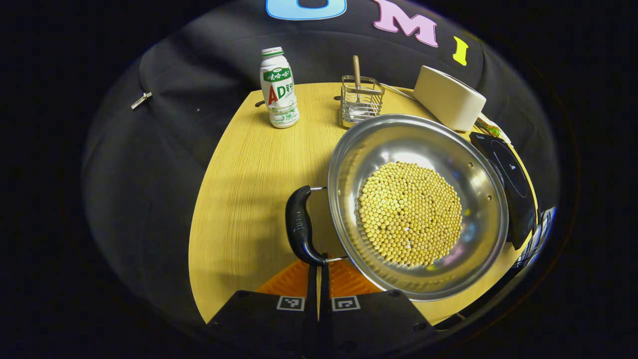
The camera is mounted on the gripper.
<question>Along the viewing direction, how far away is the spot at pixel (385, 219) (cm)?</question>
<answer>18.6 cm.</answer>
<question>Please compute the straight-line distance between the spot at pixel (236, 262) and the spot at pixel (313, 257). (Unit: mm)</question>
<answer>124 mm.</answer>
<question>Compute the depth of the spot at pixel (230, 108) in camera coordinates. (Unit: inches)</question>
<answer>20.1 in.</answer>
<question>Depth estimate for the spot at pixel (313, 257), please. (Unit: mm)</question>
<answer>107 mm.</answer>
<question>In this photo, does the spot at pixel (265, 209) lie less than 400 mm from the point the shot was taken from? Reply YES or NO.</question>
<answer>YES.</answer>
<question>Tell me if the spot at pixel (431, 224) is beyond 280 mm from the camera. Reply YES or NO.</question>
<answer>NO.</answer>
